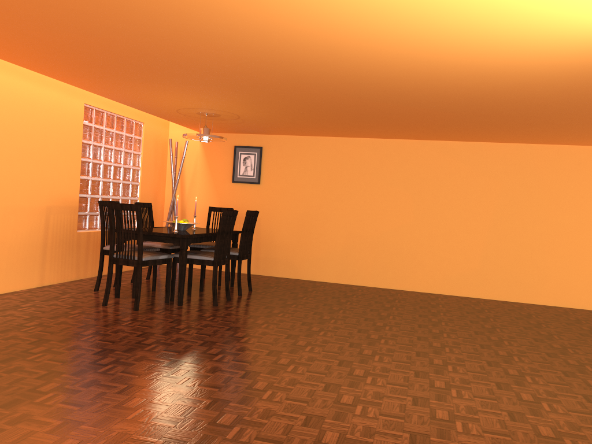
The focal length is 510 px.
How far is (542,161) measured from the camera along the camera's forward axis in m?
5.47

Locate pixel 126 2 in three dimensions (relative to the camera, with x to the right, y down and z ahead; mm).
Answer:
(-751, -971, 2269)

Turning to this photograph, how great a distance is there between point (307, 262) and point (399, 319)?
208 cm

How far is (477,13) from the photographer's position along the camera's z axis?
212 centimetres

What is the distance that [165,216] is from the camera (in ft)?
21.6

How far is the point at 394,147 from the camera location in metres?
5.85

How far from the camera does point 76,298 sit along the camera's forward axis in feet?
13.6

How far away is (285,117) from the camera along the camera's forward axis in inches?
193

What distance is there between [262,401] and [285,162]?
13.8 feet

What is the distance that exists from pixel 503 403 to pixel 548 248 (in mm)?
3523

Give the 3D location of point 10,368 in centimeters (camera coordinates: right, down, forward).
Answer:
(-137, 70, 245)

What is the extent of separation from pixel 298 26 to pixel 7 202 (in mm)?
2986

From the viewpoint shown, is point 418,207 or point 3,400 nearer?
point 3,400

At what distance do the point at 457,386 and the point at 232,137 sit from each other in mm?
4458

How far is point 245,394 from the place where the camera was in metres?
2.33

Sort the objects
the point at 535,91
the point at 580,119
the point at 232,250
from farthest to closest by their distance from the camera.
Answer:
the point at 232,250 > the point at 580,119 > the point at 535,91

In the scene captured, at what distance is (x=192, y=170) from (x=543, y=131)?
157 inches

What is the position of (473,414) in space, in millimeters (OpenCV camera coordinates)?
(789, 855, 2275)

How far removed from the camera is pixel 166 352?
9.40ft

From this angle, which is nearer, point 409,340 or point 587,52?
point 587,52

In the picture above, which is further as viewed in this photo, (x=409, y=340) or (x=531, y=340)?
(x=531, y=340)

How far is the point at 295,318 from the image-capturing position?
13.1 ft

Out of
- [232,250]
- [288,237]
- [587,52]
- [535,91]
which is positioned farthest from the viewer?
[288,237]
